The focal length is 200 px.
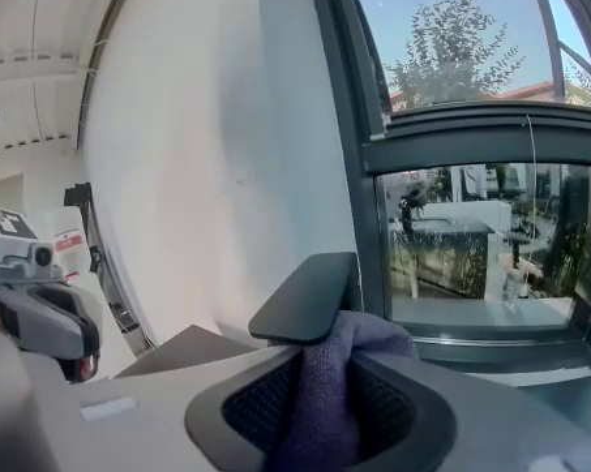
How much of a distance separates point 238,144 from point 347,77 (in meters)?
0.321

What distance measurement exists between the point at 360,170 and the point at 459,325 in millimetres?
651

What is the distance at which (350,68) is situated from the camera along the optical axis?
14.92 inches

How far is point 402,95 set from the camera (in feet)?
1.212

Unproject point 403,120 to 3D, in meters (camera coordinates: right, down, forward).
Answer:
(0.227, -0.259, 0.358)

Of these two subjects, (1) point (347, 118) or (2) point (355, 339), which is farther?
(1) point (347, 118)

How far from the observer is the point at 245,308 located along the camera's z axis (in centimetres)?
35.6

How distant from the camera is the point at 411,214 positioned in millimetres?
590

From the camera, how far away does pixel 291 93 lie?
258 mm

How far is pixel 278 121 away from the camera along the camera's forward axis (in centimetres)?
23.4

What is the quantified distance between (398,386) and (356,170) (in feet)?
1.363

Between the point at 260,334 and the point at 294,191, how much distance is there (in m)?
0.197

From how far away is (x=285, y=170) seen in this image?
0.243 m

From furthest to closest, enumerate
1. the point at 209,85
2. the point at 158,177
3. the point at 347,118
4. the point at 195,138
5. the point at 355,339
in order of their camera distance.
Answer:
the point at 158,177 → the point at 347,118 → the point at 195,138 → the point at 209,85 → the point at 355,339

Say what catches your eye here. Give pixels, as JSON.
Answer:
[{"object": "purple cloth", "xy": [315, 443]}, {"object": "window", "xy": [487, 118]}]

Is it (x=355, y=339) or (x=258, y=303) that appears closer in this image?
(x=355, y=339)

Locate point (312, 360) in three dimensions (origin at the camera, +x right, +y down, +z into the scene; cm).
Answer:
(0.7, 6.1, 8.6)

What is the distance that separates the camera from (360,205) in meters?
0.417
